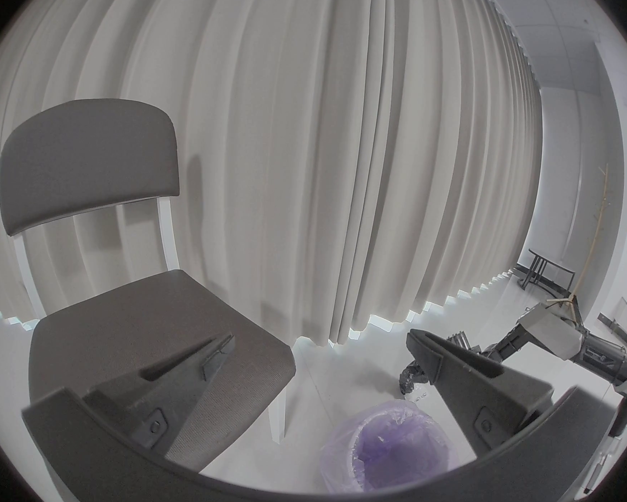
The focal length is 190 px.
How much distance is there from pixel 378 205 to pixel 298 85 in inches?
18.11

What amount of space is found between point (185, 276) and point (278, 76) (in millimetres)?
551

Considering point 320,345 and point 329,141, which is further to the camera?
point 320,345

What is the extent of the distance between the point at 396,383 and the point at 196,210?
0.915 meters

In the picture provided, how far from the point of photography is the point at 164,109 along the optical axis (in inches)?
12.09

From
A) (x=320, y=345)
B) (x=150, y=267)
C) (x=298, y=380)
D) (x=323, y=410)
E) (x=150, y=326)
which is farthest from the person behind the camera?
(x=320, y=345)

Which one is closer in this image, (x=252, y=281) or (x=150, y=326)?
(x=150, y=326)

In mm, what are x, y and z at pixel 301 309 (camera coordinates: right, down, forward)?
(-47, 228, 702)

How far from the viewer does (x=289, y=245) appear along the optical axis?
0.518 m

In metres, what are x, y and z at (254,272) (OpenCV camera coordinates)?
(-0.190, 0.070, 0.589)

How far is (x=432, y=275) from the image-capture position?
33.76 inches

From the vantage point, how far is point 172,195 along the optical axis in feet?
1.100

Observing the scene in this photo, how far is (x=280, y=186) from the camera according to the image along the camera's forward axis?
46.9cm

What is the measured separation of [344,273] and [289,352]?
1.347 ft

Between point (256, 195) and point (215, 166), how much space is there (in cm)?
13.9

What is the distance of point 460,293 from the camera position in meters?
1.241

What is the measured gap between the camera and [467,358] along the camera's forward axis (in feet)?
0.166

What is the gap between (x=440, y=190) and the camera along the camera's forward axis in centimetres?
64.5

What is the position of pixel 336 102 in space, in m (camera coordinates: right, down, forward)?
(0.065, -0.421, 0.432)

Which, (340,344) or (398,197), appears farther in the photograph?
(340,344)

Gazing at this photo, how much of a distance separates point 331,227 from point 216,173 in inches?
13.62

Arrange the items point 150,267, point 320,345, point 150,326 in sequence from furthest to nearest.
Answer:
1. point 320,345
2. point 150,267
3. point 150,326

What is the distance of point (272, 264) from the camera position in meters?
0.564
